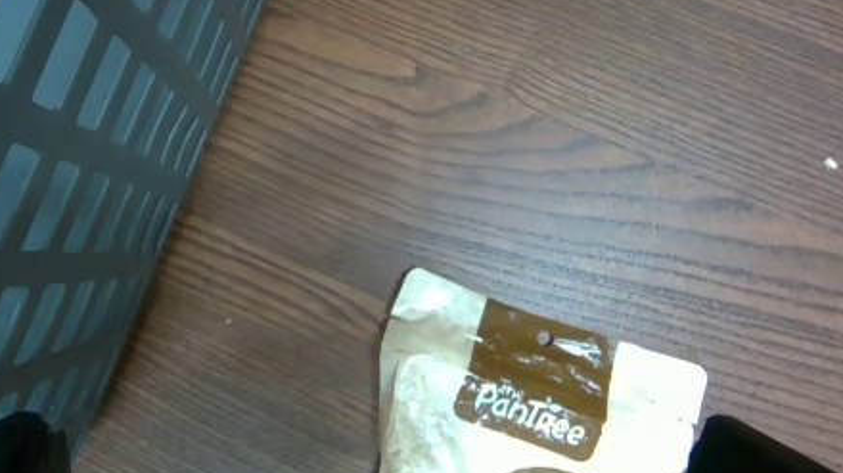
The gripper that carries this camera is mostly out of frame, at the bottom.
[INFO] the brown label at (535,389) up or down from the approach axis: down
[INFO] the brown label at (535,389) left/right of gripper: right
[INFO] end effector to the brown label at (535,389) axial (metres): 0.17
